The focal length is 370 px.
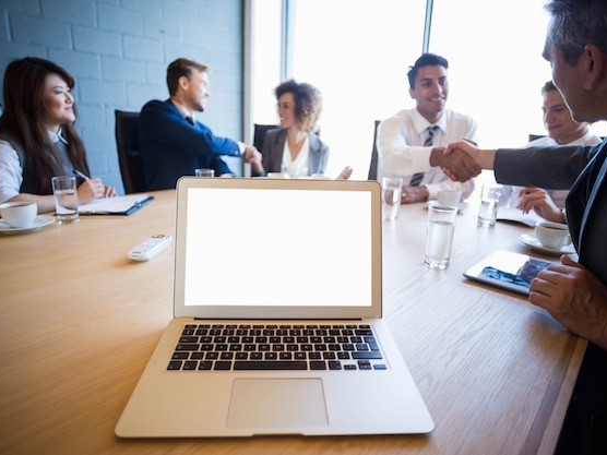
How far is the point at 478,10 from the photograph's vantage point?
9.20 ft

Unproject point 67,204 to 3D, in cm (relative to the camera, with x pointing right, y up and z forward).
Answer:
(-79, 8, 122)

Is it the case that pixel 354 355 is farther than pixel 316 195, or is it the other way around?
pixel 316 195

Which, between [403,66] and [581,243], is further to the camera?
[403,66]

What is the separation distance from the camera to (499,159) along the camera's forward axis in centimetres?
127

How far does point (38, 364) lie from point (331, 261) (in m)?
0.46

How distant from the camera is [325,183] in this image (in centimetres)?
64

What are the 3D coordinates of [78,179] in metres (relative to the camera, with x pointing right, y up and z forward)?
(-1.17, 0.25, 1.90)

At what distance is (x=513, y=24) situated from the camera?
2.66m

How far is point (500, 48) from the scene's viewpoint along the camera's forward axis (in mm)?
2741

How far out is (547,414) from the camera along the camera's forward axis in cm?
46

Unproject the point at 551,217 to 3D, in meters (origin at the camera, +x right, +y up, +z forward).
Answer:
(0.89, 0.04, 1.33)

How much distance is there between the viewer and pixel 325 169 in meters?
2.98

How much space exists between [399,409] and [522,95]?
299 centimetres

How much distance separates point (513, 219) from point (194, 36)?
3.00m

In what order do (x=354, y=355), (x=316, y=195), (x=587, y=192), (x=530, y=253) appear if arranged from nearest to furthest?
(x=354, y=355), (x=316, y=195), (x=587, y=192), (x=530, y=253)

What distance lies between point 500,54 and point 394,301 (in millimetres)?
2783

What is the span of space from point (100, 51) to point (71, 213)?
188cm

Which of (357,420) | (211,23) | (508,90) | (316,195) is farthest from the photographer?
(211,23)

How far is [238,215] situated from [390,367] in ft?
1.10

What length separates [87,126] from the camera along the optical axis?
253 cm

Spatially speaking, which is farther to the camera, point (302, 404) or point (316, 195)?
point (316, 195)

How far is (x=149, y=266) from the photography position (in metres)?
0.87
